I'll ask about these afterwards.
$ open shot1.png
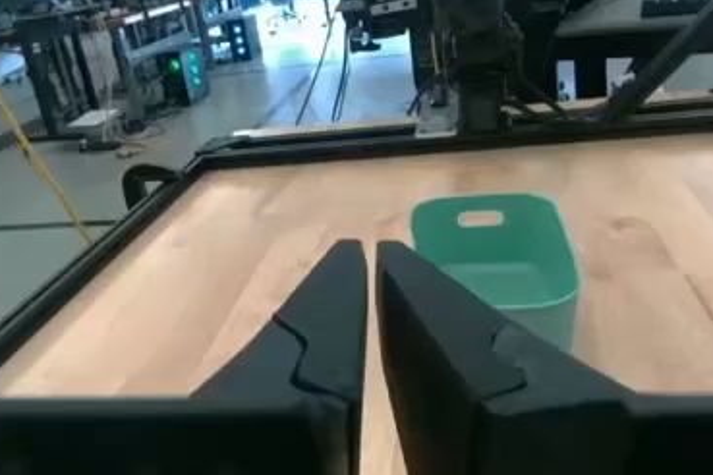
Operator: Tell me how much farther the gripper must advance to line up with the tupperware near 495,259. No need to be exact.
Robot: 32 cm
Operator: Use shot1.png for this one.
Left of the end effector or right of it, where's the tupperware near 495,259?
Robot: right
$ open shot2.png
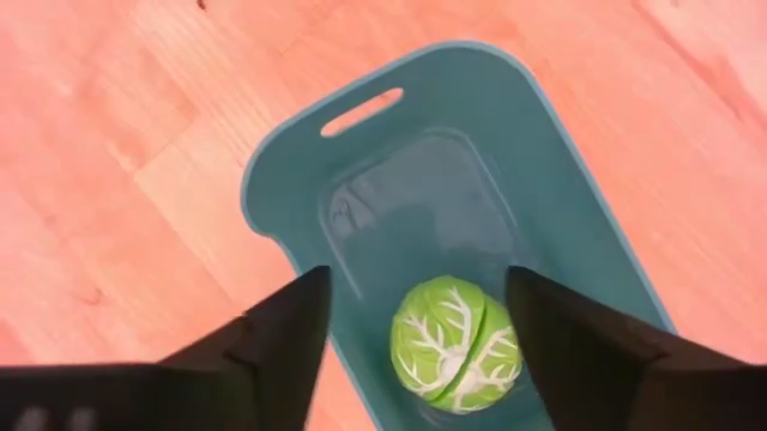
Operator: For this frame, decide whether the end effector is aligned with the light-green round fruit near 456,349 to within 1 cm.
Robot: no
